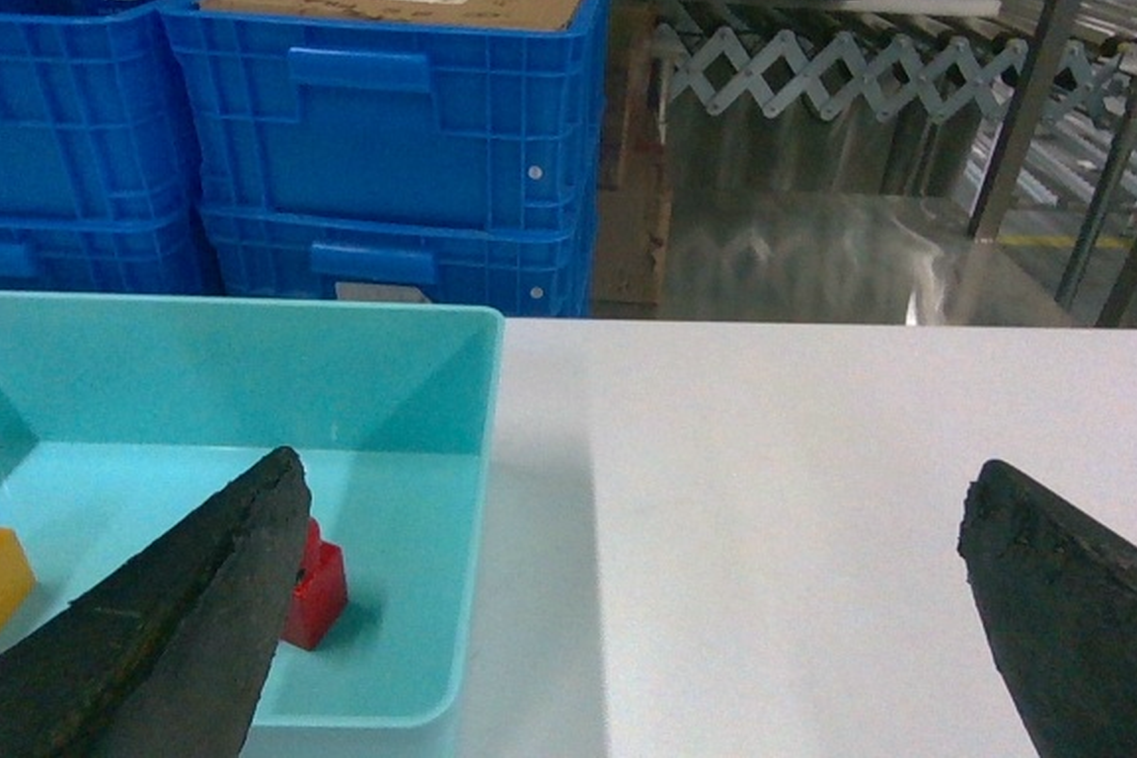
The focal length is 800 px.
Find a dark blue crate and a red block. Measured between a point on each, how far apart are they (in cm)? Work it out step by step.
Dark blue crate: pixel (376, 121), depth ≈ 60.8 cm
Red block: pixel (318, 601), depth ≈ 35.0 cm
Difference across the image ≈ 27.3 cm
Depth difference = 60.8 − 35.0 = 25.8 cm
Straight-line distance = √(difference across the image² + depth difference²) = √(27.3² + 25.8²) = 37.6 cm
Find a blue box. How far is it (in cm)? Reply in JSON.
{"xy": [85, 417], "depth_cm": 46.2}
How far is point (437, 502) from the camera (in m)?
0.438
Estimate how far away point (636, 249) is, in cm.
111.2
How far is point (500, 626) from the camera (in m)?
0.377
